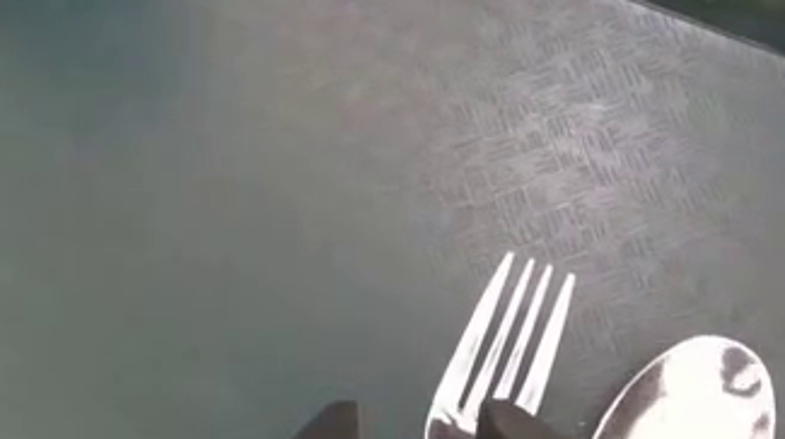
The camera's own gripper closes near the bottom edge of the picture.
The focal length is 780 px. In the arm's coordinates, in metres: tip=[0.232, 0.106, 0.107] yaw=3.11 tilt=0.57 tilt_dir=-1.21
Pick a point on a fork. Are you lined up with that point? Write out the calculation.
Fork: at (493, 355)
Going straight down, the gripper lands at: (476, 432)
Gap right in the image ≈ 0.005 m
Gap up in the image ≈ 0.021 m
Image right, in the arm's axes = (cos(yaw), sin(yaw)) = (cos(3.11), sin(3.11)) = (-1.000, 0.032)
Image up, in the arm's axes = (-sin(yaw), cos(yaw)) = (-0.032, -1.000)
Move = gap right × image right + gap up × image up = 0.005 × (-1.000, 0.032) + 0.021 × (-0.032, -1.000) = (-0.006, -0.021) m
Goal = tip + move = (0.232, 0.106) + (-0.006, -0.021) = (0.226, 0.085) m
Length of the move = √((-0.006)² + (-0.021)²) = 0.022 m
Lined up (within 0.02 m)? 0.022 ≥ 0.02, so no
